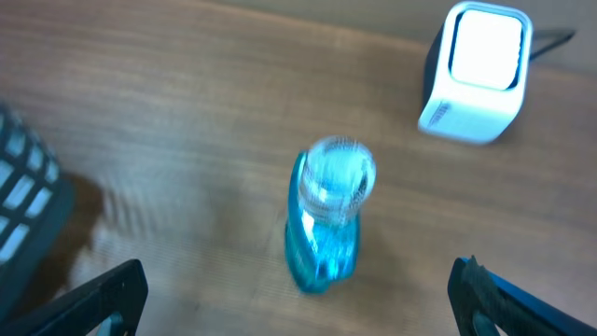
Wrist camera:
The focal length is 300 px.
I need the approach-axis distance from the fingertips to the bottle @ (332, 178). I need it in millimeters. 42
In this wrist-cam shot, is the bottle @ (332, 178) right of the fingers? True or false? True
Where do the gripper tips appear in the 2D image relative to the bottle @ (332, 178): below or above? Below
